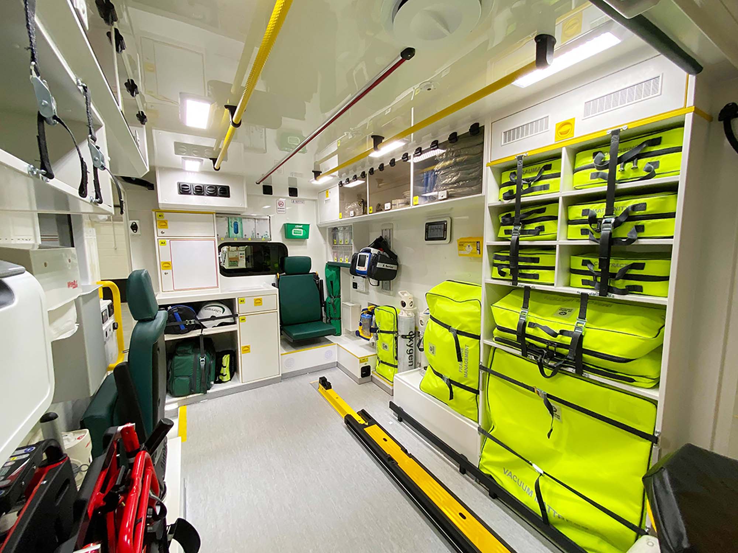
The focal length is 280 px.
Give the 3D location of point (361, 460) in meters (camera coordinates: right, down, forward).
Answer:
(-0.06, 1.45, 2.22)

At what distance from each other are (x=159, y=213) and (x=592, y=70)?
398 cm

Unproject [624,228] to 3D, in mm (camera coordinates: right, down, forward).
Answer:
(1235, -234, 1363)

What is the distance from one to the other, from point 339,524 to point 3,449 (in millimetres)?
1826

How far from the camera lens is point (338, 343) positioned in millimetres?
3961

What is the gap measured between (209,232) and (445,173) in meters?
2.91

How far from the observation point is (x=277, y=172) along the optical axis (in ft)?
11.0

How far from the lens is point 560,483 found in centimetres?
158

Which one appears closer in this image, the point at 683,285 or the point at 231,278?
the point at 683,285

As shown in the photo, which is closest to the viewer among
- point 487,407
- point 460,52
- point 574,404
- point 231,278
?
point 460,52

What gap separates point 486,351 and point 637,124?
149 centimetres

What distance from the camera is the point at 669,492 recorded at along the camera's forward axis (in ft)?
2.84

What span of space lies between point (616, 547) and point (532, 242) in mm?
1587

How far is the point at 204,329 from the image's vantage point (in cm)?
311

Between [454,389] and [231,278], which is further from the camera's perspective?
[231,278]

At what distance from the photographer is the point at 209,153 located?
2600mm

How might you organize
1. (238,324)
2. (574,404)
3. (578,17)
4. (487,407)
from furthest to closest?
(238,324)
(487,407)
(574,404)
(578,17)

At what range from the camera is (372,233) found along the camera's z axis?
12.8 ft

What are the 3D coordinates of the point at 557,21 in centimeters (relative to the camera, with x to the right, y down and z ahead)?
(73, -99, 110)

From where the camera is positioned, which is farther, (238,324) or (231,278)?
(231,278)

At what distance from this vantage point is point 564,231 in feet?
5.18

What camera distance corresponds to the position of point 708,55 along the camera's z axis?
112cm

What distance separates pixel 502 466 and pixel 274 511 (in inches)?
59.6
